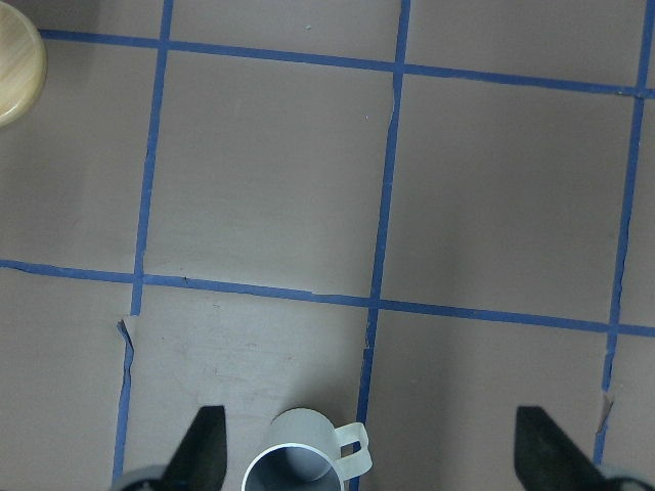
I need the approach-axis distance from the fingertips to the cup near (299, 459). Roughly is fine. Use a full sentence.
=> The axial distance from the jaws to the cup near (299, 459) is 12 inches.
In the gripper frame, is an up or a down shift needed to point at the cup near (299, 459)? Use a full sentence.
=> To aim directly at the cup near (299, 459), the end effector must shift, in its own frame, down.
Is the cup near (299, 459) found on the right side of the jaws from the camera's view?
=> no
